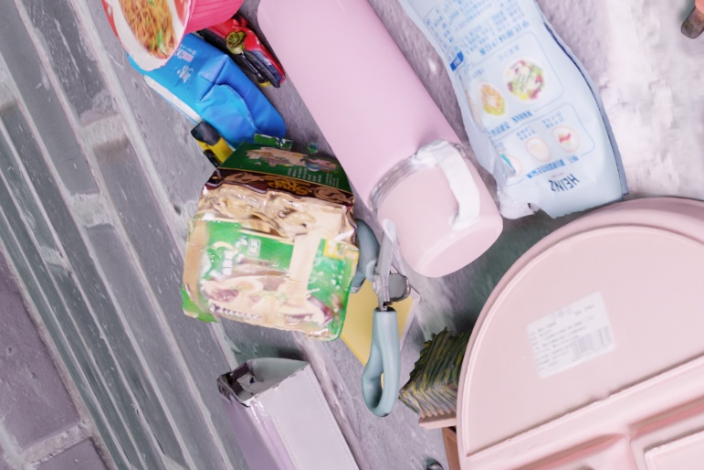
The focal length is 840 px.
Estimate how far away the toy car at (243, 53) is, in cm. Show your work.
Opposite edges: (211, 26), (280, 86)
Physical span parallel to the image plane ≈ 7.0 cm
Span in the image = √((280 - 211)² + (86 - 26)²) = 91 px
Depth = focal length · physical span / span in the image = 840 · 7.0 / 91 = 64.6 cm
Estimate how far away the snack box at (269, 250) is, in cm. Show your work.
Opposite edges: (269, 136), (269, 327)
Physical span parallel to the image plane ≈ 14.1 cm
Span in the image = 327 - 136 = 191 px
Depth = focal length · physical span / span in the image = 840 · 14.1 / 191 = 62.0 cm
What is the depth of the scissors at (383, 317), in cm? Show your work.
Opposite edges: (369, 227), (378, 416)
Physical span parallel to the image plane ≈ 13.4 cm
Span in the image = √((378 - 369)² + (416 - 227)²) = 189 px
Depth = focal length · physical span / span in the image = 840 · 13.4 / 189 = 59.6 cm
